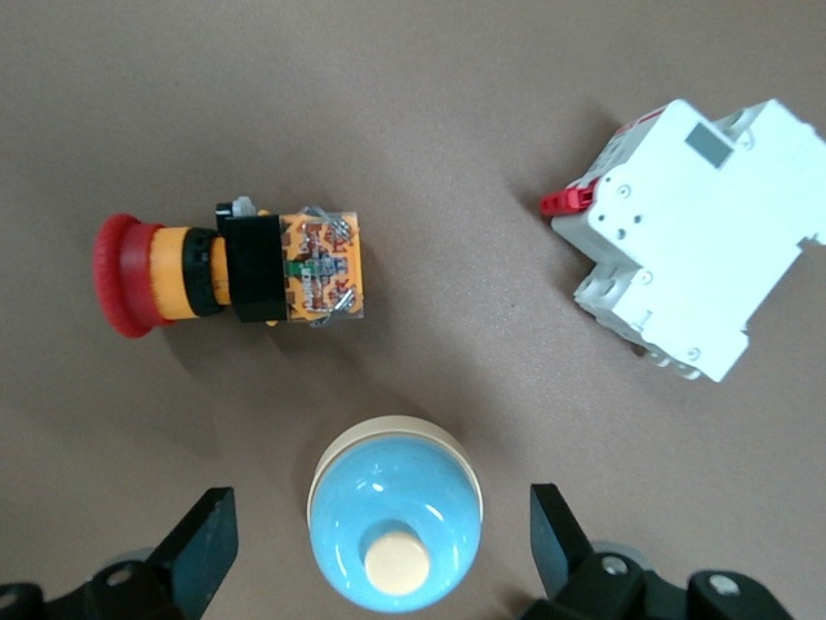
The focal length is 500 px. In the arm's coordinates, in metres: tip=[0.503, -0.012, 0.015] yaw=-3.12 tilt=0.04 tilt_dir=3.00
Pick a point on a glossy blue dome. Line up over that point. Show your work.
Glossy blue dome: pixel (391, 483)
Going straight down, the gripper lands at: (383, 493)
Error right in the picture ≈ 0.003 m
Error up in the picture ≈ 0.007 m
Picture right, in the arm's axes = (cos(yaw), sin(yaw)) = (cos(-3.12), sin(-3.12)) = (-1.000, -0.022)
Picture up, in the arm's axes = (-sin(yaw), cos(yaw)) = (0.022, -1.000)
Move = error right × picture right + error up × picture up = 0.003 × (-1.000, -0.022) + 0.007 × (0.022, -1.000) = (-0.003, -0.007) m
Target = tip + move = (0.503, -0.012) + (-0.003, -0.007) = (0.500, -0.019) m
Distance to move = √((-0.003)² + (-0.007)²) = 0.008 m
Lined up before the move (within 0.02 m)? 0.008 < 0.02, so yes
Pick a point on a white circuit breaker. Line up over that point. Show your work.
White circuit breaker: pixel (695, 209)
Going straight down, the gripper lands at: (383, 493)
Error right in the picture ≈ 0.093 m
Error up in the picture ≈ 0.091 m
Picture right, in the arm's axes = (cos(yaw), sin(yaw)) = (cos(-3.12), sin(-3.12)) = (-1.000, -0.022)
Picture up, in the arm's axes = (-sin(yaw), cos(yaw)) = (0.022, -1.000)
Move = error right × picture right + error up × picture up = 0.093 × (-1.000, -0.022) + 0.091 × (0.022, -1.000) = (-0.091, -0.093) m
Target = tip + move = (0.503, -0.012) + (-0.091, -0.093) = (0.412, -0.105) m
Distance to move = √((-0.091)² + (-0.093)²) = 0.130 m
Lined up before the move (within 0.02 m)? 0.130 ≥ 0.02, so no
